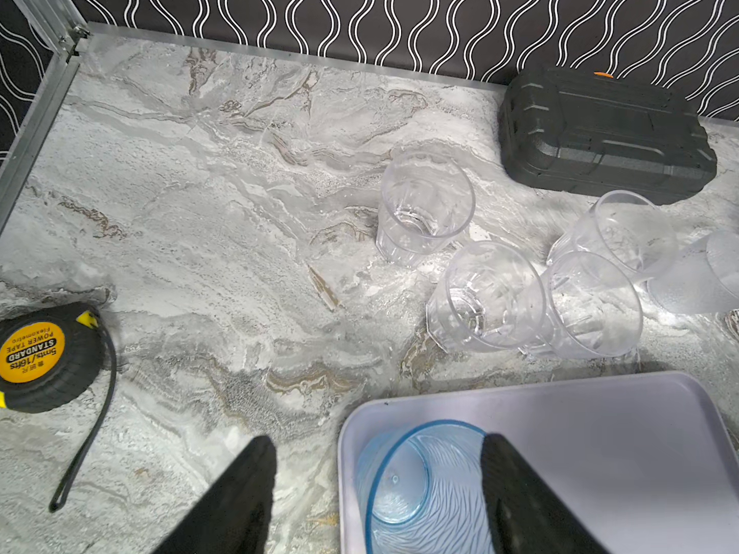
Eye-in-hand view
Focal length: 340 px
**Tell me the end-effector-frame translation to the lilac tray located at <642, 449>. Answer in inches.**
9.8 inches right; 8.3 inches down; 6.0 inches forward

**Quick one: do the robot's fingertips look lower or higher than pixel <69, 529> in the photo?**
Higher

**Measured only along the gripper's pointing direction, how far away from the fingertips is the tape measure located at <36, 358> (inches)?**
5.0 inches

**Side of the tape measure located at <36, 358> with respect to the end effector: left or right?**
Left

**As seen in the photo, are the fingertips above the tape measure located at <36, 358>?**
No

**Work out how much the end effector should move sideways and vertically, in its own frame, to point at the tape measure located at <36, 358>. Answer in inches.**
9.7 inches left; 3.2 inches down

